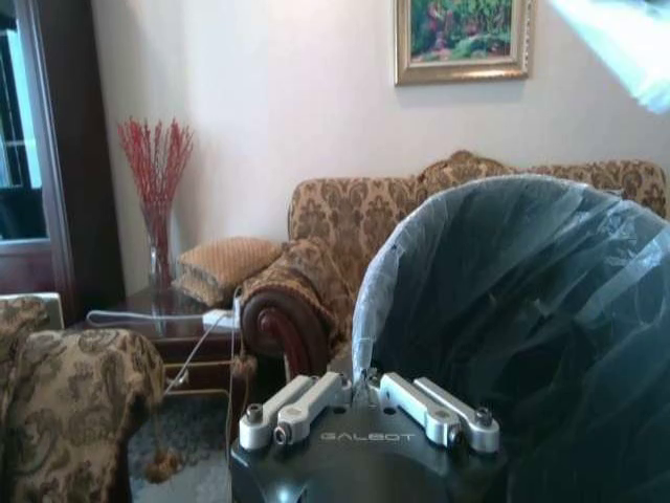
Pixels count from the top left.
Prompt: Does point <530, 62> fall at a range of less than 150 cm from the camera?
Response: no

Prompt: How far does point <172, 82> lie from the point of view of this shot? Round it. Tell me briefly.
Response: That's 212 cm.

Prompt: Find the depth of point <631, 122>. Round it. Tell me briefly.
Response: The camera is 211 cm from point <631, 122>.

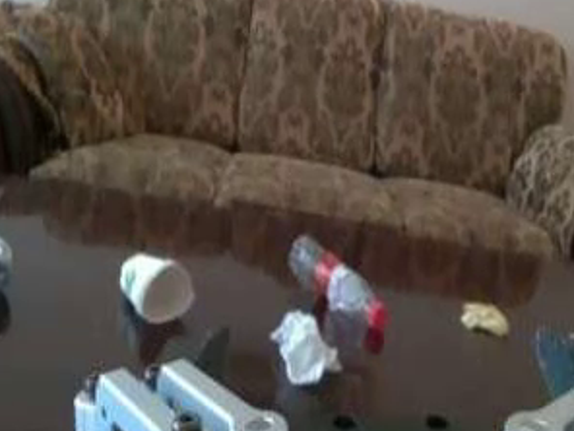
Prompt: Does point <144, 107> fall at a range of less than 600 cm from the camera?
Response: yes

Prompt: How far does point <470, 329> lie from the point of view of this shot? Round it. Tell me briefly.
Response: That's 110 cm.

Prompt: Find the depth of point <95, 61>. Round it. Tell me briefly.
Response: The camera is 220 cm from point <95, 61>.

